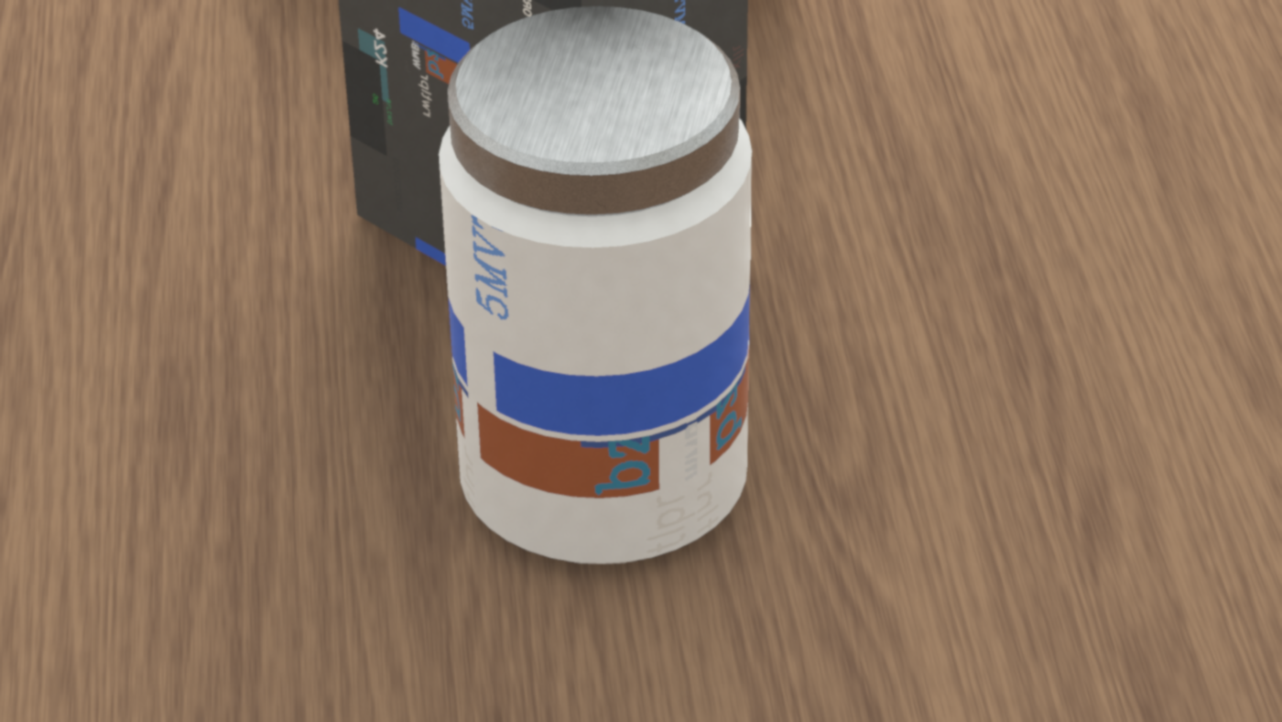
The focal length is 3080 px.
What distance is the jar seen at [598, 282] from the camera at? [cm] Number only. 70.0
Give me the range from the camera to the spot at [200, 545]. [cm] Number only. 77.1
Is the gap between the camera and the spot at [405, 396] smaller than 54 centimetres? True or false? false
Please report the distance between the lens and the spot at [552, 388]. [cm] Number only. 72.2
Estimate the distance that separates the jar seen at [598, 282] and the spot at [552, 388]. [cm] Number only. 3.5
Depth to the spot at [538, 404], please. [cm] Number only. 72.7
